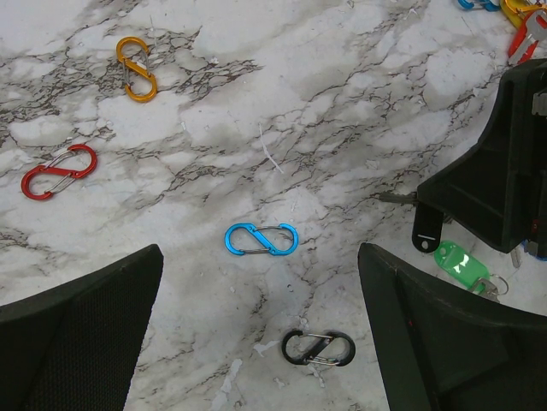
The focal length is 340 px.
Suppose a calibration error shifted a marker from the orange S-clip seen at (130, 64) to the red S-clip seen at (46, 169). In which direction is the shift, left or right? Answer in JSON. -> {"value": "left"}
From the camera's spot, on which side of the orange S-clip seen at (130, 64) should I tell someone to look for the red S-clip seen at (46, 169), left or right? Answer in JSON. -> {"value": "left"}
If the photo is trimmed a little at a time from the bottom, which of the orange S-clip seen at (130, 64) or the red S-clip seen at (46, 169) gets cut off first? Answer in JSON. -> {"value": "the red S-clip"}
